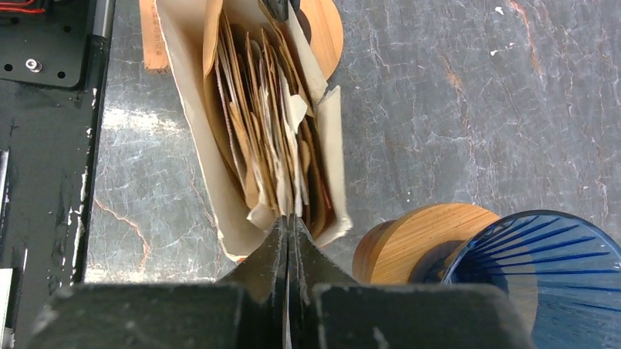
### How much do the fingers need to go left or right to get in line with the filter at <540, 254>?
Right 11.7 centimetres.

